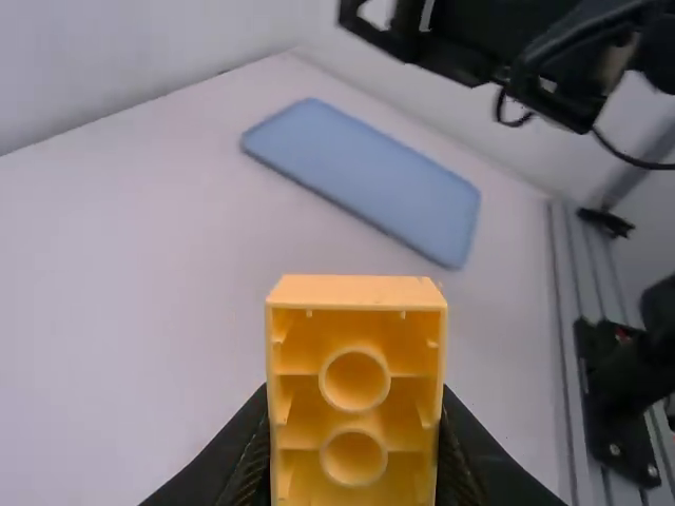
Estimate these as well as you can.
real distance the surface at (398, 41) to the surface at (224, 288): 0.283 m
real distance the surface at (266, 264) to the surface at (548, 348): 0.392 m
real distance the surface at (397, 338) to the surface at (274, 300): 0.023 m
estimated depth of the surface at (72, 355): 0.319 m
